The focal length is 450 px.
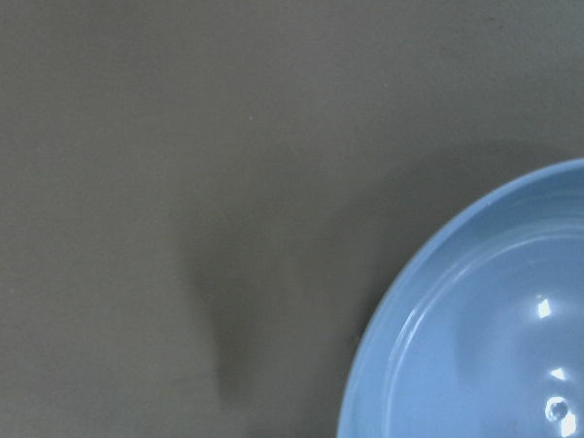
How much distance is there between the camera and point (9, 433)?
15.7 centimetres

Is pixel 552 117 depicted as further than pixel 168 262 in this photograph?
Yes

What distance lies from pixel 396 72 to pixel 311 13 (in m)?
0.04

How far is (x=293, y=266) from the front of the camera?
17.0 cm

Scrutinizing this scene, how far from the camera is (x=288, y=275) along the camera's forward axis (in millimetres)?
170

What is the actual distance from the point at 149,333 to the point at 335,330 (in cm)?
6.9

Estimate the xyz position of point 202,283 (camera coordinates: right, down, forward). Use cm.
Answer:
(-3.2, 2.3, 16.5)

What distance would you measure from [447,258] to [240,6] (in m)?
0.12

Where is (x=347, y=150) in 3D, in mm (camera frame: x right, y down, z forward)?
(21, -26, 170)

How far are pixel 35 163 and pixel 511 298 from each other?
6.92 inches

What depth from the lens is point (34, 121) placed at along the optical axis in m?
0.15

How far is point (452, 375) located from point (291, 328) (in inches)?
2.45

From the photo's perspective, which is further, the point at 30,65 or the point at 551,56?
the point at 551,56

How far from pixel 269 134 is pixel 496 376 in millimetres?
124

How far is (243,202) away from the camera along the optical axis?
0.17m

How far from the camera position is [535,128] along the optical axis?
182 millimetres

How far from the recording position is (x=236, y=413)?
0.557ft

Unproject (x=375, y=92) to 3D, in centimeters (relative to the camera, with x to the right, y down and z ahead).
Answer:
(3.1, -4.7, 17.1)

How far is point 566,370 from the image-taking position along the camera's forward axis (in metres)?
0.17

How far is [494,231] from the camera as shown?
16.6cm
